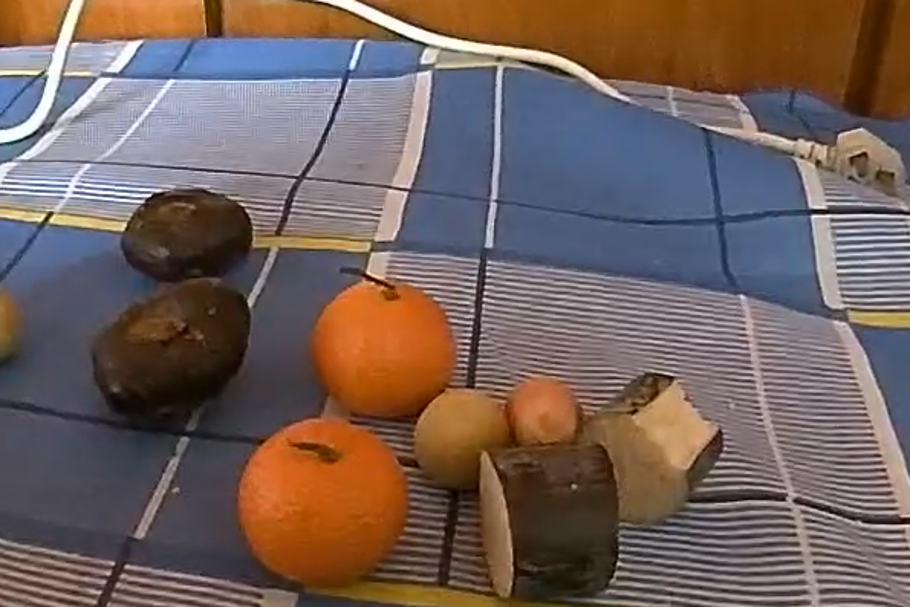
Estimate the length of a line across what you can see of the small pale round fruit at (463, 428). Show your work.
True size ≈ 2.7 cm
Endpoints: (423, 473), (492, 396)
Size in pixels = √((492 − 423)² + (473 − 396)²) = 103 px
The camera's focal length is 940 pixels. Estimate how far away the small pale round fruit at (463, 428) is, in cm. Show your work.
Depth = focal length × true size / size in pixels = 940 × 2.7 / 103 = 24.6 cm
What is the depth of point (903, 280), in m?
0.315
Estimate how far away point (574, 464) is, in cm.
20.9
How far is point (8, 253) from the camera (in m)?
0.341
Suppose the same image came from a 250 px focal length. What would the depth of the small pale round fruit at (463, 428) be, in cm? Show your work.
Depth = focal length × true size / size in pixels = 250 × 2.7 / 103 = 6.6 cm
